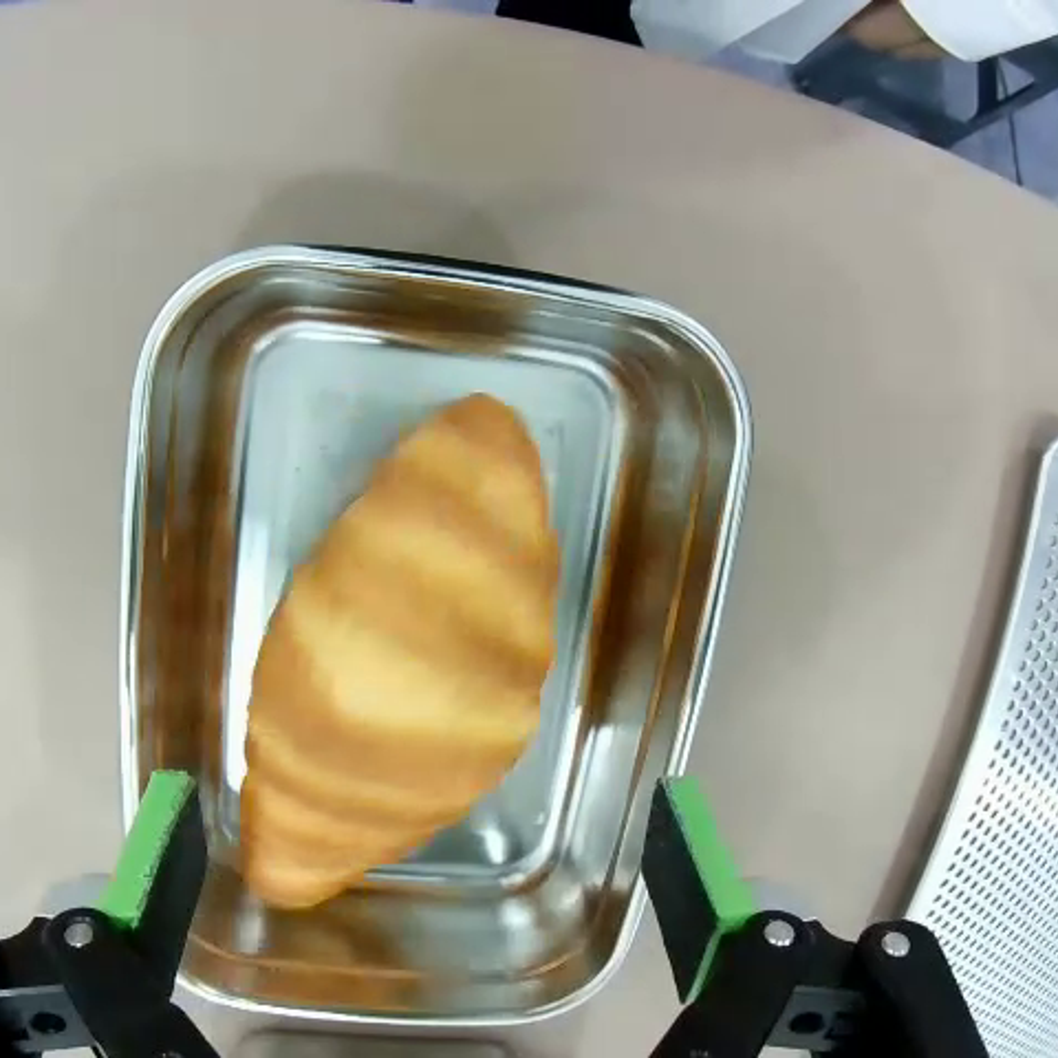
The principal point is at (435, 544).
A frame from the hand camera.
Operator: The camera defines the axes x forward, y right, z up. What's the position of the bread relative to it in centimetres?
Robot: 16.9, -0.7, -2.1
